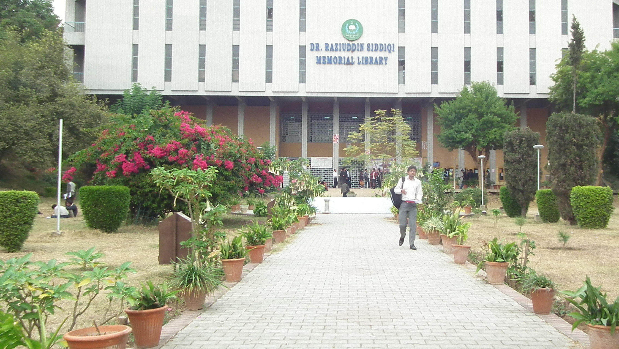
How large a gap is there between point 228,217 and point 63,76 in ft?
59.6

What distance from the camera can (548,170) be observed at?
1981 centimetres

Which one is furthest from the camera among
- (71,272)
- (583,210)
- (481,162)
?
(481,162)

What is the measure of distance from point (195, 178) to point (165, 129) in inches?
397

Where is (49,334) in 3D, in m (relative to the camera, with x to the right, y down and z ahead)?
(-2.43, 1.50, 6.09)

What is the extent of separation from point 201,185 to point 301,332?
373cm

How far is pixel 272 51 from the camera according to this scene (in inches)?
1750

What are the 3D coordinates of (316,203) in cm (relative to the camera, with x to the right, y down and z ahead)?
(40, 141, 3062)

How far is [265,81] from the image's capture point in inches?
1749

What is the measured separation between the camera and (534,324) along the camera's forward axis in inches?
250

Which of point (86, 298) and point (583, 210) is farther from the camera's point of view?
point (583, 210)

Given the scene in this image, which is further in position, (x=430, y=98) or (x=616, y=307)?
(x=430, y=98)

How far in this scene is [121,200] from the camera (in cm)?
1609

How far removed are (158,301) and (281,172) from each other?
17573 mm

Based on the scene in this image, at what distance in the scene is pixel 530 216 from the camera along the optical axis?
79.2 feet

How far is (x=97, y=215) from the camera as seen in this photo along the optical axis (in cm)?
1614

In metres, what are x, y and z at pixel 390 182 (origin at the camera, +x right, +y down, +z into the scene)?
(3.32, 0.32, 24.78)

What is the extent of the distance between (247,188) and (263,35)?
27.1 m

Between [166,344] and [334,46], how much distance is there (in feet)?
131

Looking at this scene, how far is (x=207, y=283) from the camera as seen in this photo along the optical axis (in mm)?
7261

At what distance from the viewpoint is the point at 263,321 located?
6.62 m

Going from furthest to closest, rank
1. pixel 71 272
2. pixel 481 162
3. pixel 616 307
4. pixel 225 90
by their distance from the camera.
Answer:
pixel 225 90 → pixel 481 162 → pixel 71 272 → pixel 616 307

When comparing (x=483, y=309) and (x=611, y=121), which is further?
(x=611, y=121)
